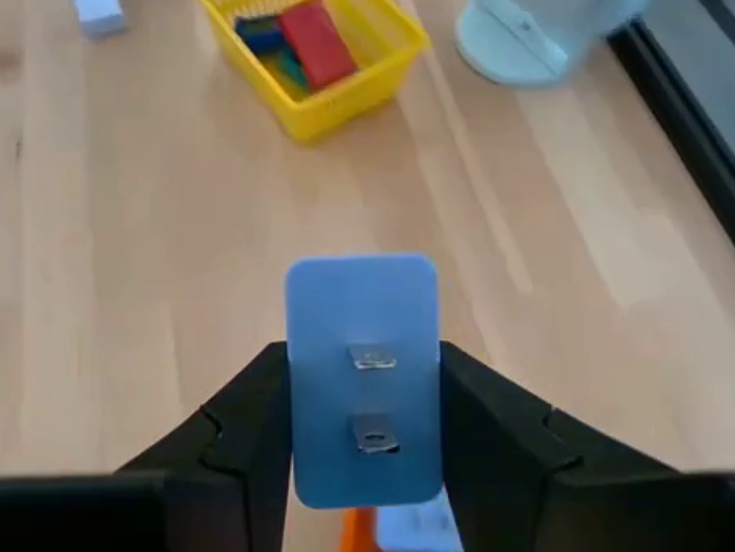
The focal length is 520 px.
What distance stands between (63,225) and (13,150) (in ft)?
0.26

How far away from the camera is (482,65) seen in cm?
42.4

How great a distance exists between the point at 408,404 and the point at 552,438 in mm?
31

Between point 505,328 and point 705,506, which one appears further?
point 505,328

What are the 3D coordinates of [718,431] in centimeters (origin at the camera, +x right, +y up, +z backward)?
(20.3, -9.1, -32.3)

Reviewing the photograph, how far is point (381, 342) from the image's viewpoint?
9.5 centimetres

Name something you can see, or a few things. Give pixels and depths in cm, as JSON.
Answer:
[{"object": "yellow basket", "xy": [311, 49], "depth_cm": 37.5}, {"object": "light-blue flat block", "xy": [358, 339], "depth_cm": 9.4}]

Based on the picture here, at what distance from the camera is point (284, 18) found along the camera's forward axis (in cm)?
37.5

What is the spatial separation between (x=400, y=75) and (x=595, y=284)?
7.78 inches

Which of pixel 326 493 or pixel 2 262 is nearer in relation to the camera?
pixel 326 493

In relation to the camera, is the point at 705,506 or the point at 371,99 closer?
the point at 705,506

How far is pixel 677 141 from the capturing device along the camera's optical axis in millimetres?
410

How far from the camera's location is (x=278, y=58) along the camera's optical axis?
1.317ft

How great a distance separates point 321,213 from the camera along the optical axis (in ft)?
1.19

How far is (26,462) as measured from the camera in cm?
27.6

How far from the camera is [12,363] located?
0.977ft

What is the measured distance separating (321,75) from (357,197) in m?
0.09

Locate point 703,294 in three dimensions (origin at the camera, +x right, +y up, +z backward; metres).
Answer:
(0.218, -0.012, -0.362)
